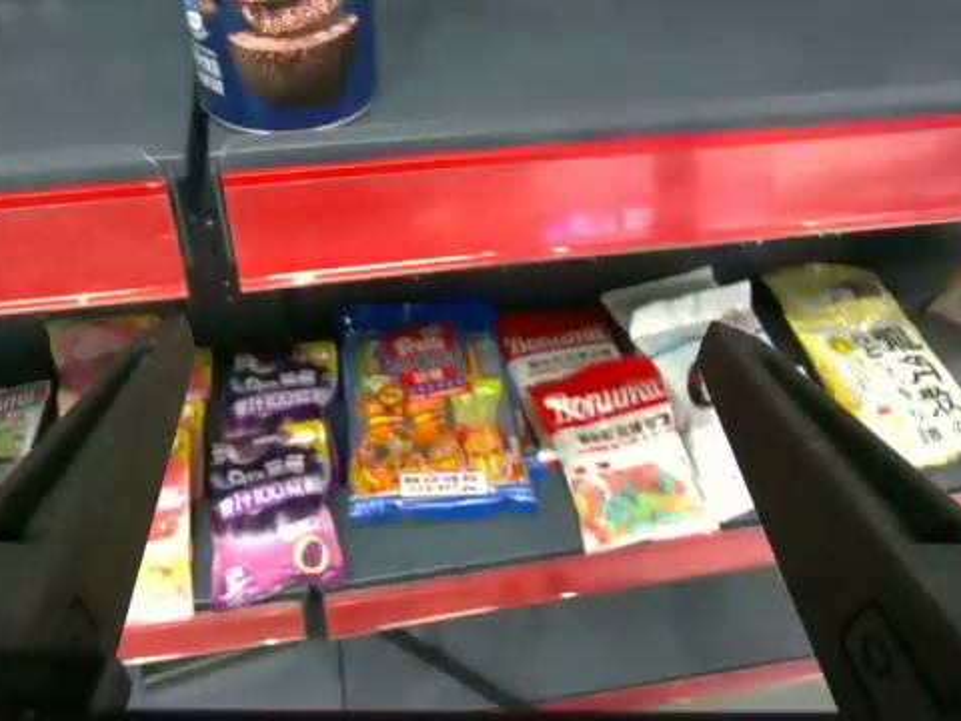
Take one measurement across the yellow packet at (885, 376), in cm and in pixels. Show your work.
Physical span ≈ 25.7 cm
Edge pixels: (802, 267), (950, 461)
Span in pixels = sqrt((950 - 802)^2 + (461 - 267)^2) = 244 px
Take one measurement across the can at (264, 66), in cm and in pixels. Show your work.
Physical span ≈ 5.9 cm
Edge pixels: (197, 66), (375, 66)
Span in pixels = 375 - 197 = 178 px
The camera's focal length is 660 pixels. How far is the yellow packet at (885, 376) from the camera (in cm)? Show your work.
Distance from the camera = focal length * physical span / span in pixels = 660 * 25.7 / 244 = 69.5 cm
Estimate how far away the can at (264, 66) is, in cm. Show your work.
Distance from the camera = focal length * physical span / span in pixels = 660 * 5.9 / 178 = 21.9 cm
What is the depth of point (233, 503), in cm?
57.0
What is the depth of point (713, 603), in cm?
96.5
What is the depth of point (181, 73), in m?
0.25
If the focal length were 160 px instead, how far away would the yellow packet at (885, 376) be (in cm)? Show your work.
Distance from the camera = focal length * physical span / span in pixels = 160 * 25.7 / 244 = 16.9 cm
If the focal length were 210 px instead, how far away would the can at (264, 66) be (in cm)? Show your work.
Distance from the camera = focal length * physical span / span in pixels = 210 * 5.9 / 178 = 7.0 cm
